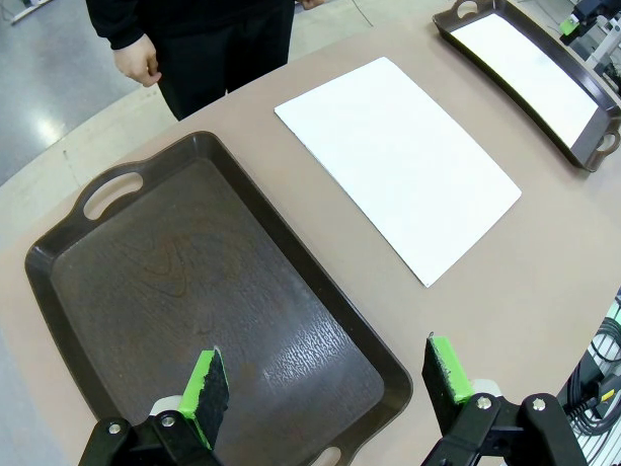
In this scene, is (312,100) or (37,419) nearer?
(312,100)

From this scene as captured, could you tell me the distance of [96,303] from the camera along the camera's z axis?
1.125ft

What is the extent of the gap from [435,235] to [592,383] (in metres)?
0.57

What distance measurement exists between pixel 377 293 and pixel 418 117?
0.29 m

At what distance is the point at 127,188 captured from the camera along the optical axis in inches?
15.71

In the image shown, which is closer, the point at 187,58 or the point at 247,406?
the point at 247,406

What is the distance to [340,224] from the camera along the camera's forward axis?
44.0 centimetres

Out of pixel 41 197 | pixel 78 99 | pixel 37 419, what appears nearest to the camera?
pixel 37 419

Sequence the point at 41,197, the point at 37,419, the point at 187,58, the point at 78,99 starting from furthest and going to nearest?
the point at 78,99, the point at 41,197, the point at 37,419, the point at 187,58

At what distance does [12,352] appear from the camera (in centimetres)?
31.1

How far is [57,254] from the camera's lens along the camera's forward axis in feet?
1.15

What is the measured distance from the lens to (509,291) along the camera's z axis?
0.46m

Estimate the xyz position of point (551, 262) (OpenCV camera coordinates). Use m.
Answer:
(0.377, 0.044, 0.489)

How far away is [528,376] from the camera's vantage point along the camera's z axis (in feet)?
1.37

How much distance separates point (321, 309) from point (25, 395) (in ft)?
3.98

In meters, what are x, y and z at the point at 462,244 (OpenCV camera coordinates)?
(0.205, 0.015, 0.468)

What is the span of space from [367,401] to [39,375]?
36.9 cm

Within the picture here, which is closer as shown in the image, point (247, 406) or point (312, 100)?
point (247, 406)

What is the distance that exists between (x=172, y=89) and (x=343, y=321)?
0.58 metres

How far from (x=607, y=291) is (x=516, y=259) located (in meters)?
0.21

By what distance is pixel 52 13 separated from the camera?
1.52m

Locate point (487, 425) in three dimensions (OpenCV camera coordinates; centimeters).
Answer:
(4.7, 5.0, 7.9)

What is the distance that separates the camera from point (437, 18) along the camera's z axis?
589 millimetres
